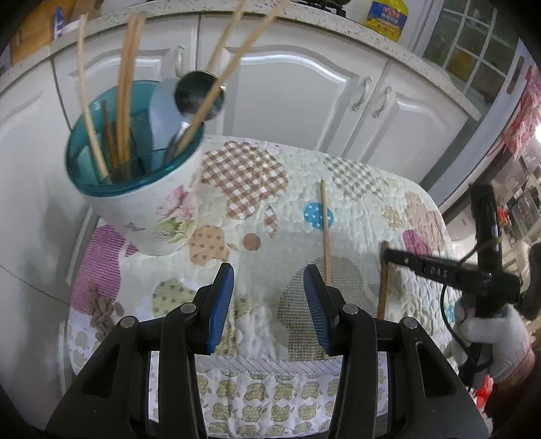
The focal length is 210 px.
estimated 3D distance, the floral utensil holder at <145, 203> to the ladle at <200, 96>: 80mm.
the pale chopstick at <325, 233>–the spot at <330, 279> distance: 58mm.
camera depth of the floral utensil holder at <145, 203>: 119mm.
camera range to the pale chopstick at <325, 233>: 247mm.
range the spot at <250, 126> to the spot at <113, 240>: 440mm.
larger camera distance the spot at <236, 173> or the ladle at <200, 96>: The spot at <236, 173>.
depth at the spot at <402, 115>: 466mm.
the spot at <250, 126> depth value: 512mm.
